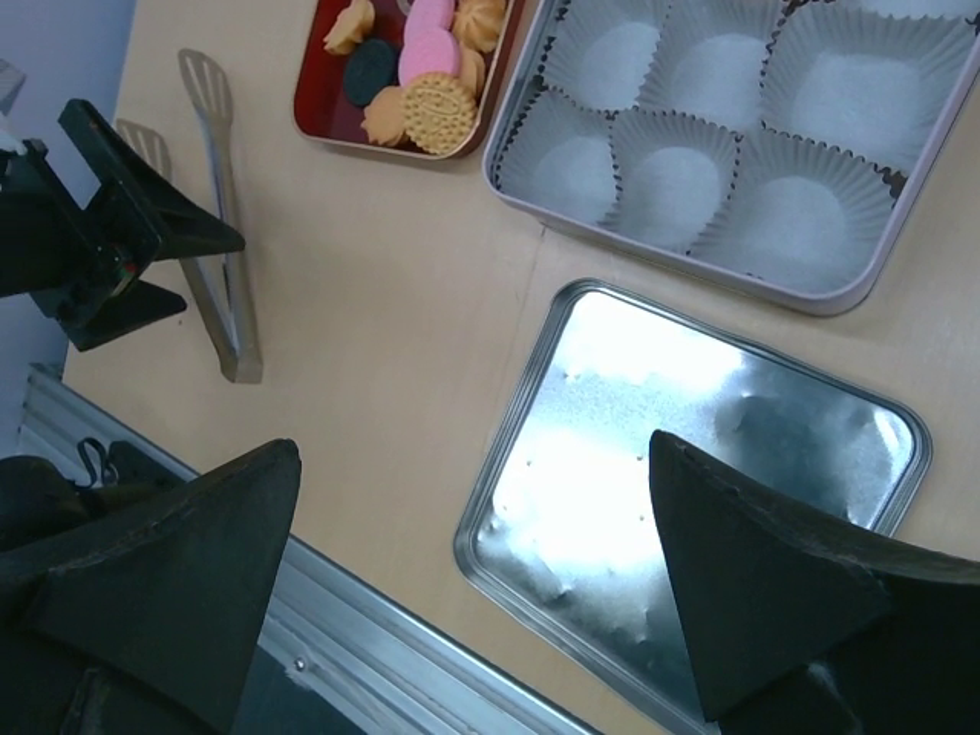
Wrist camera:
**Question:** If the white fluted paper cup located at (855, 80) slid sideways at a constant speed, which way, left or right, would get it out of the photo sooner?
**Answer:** Right.

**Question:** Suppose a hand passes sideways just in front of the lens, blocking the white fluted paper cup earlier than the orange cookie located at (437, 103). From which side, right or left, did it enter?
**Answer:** Right.

